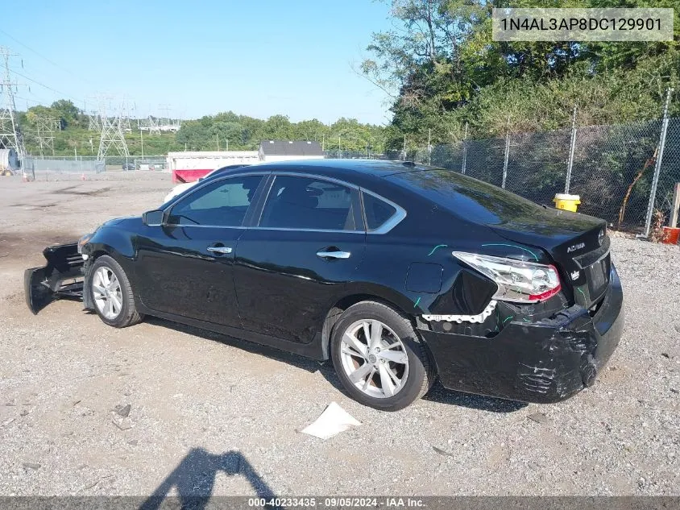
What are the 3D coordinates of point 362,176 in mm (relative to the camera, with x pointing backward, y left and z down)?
(-4082, -162, -570)

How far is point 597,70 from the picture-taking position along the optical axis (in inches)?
738

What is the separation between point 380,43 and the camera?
3353cm

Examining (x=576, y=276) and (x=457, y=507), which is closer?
(x=457, y=507)

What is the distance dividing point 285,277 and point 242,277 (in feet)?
1.44

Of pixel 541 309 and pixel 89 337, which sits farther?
pixel 89 337

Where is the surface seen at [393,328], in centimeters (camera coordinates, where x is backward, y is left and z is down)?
(-360, -34, 47)

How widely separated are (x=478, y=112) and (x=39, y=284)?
20742 millimetres

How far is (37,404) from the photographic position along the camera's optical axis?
398cm

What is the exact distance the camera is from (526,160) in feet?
49.2

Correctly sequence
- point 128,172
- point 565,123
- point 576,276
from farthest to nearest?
point 128,172 → point 565,123 → point 576,276

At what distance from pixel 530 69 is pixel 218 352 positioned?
2235 centimetres

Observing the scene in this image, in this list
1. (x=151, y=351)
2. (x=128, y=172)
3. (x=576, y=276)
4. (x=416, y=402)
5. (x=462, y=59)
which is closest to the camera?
(x=576, y=276)

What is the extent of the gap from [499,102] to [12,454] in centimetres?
2089

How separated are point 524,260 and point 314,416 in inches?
67.8

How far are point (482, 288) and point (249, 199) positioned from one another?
2175 millimetres

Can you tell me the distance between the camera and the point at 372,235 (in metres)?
3.78

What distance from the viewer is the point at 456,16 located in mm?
30480

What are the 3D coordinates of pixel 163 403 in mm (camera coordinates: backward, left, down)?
(-3993, 1262, 1058)

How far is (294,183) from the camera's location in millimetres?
4403

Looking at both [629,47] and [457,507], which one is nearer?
[457,507]

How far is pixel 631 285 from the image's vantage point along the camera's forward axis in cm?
697

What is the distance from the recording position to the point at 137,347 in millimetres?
5079
